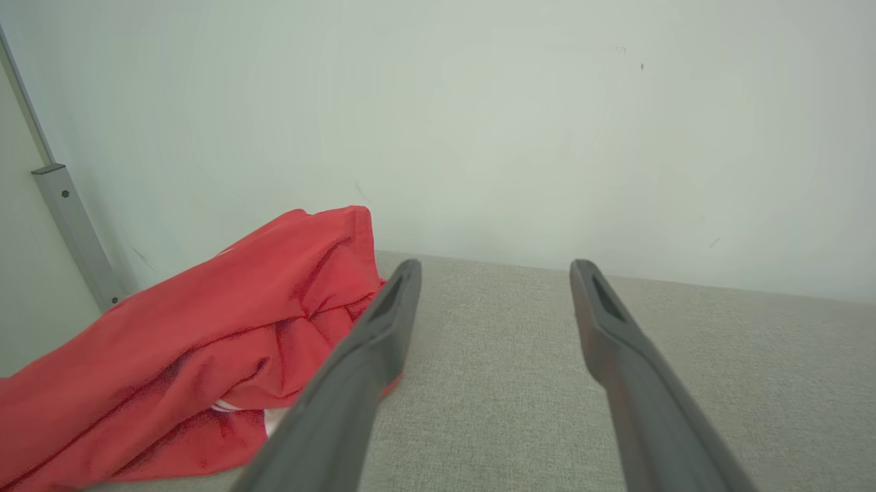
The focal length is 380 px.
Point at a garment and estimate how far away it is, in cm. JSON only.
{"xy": [210, 348], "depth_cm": 22.0}
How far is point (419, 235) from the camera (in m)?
0.617
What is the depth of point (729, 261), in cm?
59.0
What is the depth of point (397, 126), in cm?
54.5
